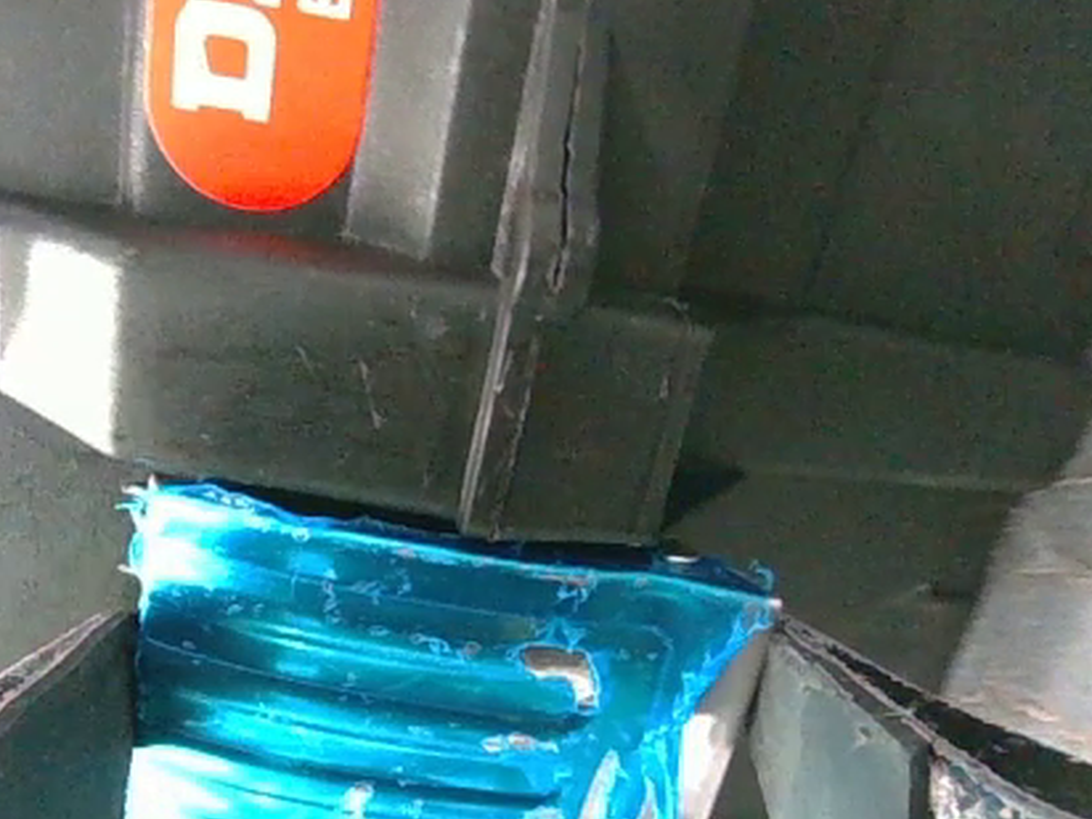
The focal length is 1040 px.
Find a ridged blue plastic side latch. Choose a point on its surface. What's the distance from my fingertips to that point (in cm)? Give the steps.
Where the fingertips would meet: at (441, 638), depth ≈ 14.9 cm
Ridged blue plastic side latch: at (404, 730), depth ≈ 14.2 cm
Forward = object depth - fingertip depth = 14.2 - 14.9 = -0.7 cm
Right of the fingertips ≈ -0.5 cm
Down from the fingertips ≈ 1.2 cm
Distance = √(forward² + right² + down²) = √((-0.7)² + (-0.5)² + 1.2²) = 1.5 cm
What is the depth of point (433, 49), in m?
0.120
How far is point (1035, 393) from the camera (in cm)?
17.0
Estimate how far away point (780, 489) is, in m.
0.170
